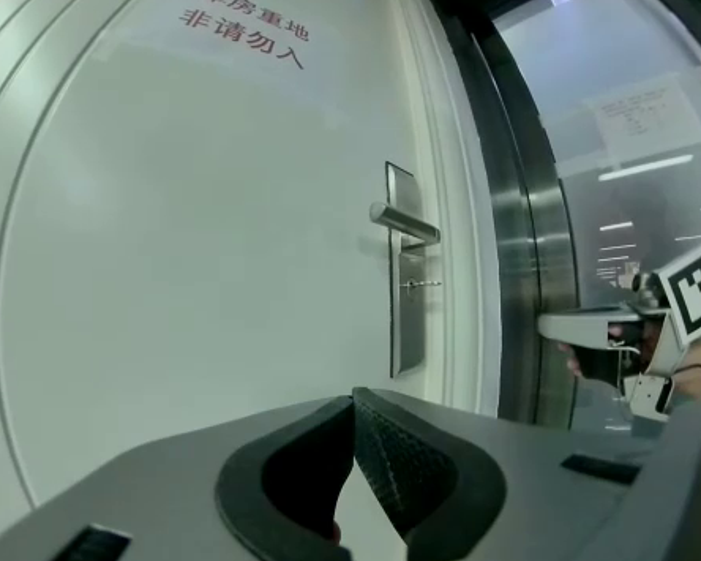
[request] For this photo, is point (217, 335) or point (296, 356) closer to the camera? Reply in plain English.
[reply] Point (217, 335) is nearer the lens.
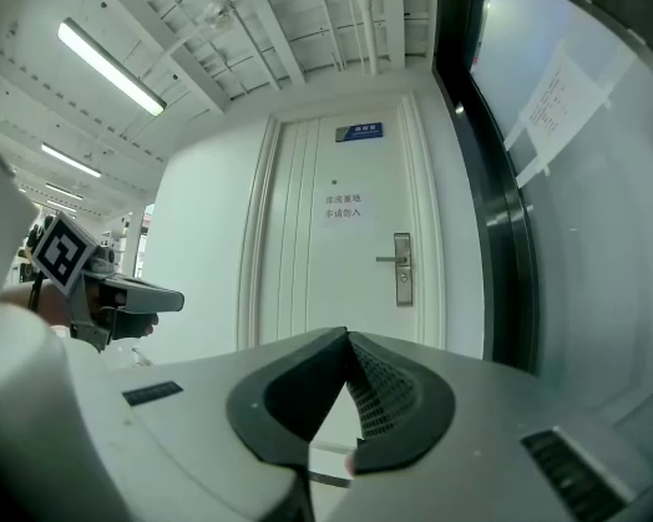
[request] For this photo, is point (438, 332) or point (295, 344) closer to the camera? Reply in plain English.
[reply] Point (295, 344) is nearer the lens.
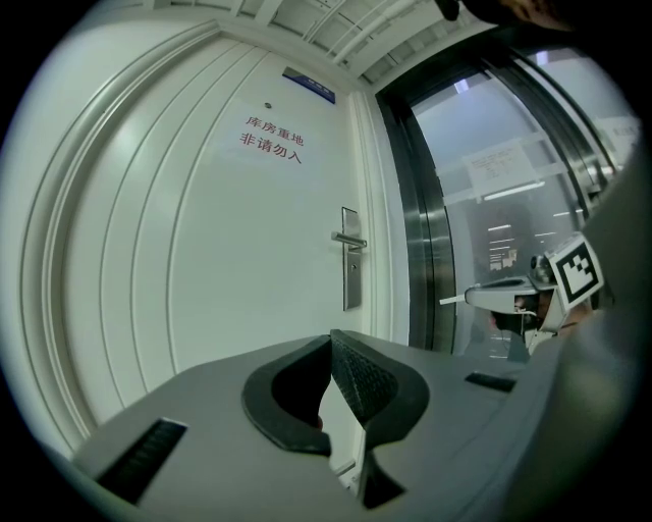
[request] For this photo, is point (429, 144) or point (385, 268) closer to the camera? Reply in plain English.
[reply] Point (385, 268) is nearer the lens.
